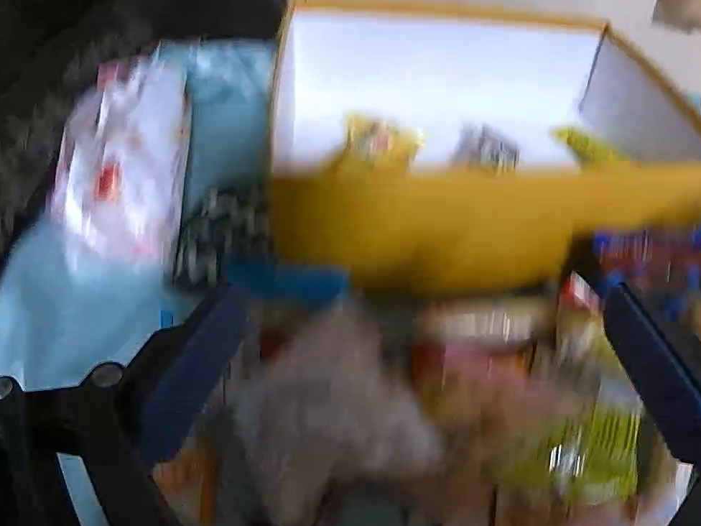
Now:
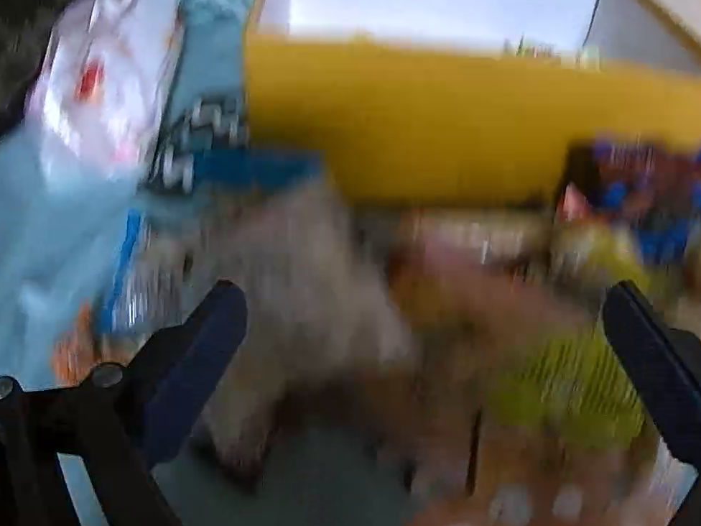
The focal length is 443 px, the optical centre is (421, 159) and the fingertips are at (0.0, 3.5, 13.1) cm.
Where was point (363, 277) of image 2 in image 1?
[394, 393]
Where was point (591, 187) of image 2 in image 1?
[592, 274]
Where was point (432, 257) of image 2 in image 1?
[450, 360]
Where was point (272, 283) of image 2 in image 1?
[316, 405]
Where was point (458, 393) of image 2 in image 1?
[478, 471]
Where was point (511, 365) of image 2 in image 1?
[522, 446]
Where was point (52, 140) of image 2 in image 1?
[75, 239]
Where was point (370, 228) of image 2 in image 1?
[391, 326]
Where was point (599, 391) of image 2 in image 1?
[599, 455]
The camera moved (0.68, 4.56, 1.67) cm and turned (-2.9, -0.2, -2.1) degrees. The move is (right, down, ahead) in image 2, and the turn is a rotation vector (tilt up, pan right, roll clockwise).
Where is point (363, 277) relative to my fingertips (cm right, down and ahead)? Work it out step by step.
Match in image 1: (394, 393)
Lens distortion: too large to triangulate
Depth: about 15.1 cm
Right of the camera: about -2.0 cm
Down from the camera: about 4.2 cm
Offset = (right, down, depth) - fingertips = (-2.0, 4.2, 15.1) - (0.0, 3.5, 13.1) = (-2.0, 0.7, 2.0) cm
Would closing now pinch that exact spot? no
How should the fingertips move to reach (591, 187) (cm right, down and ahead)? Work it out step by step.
Match in image 1: (592, 274)
Lens distortion: too large to triangulate
Depth: about 23.8 cm
Right of the camera: about 9.6 cm
Down from the camera: about 1.6 cm
Offset = (right, down, depth) - fingertips = (9.6, 1.6, 23.8) - (0.0, 3.5, 13.1) = (9.6, -1.9, 10.7) cm
Would closing now pinch that exact spot? no
